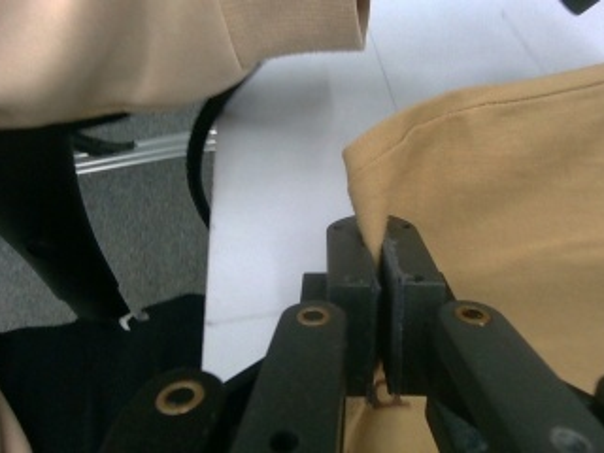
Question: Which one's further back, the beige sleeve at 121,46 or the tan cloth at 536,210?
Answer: the beige sleeve

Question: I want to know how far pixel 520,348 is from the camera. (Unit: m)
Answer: around 0.060 metres

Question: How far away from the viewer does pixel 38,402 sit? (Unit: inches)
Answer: around 10.5 inches

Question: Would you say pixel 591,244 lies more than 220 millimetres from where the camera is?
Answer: nope

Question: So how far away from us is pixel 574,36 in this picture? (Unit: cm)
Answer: around 24.9 centimetres

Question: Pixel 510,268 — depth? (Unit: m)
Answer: around 0.165 metres

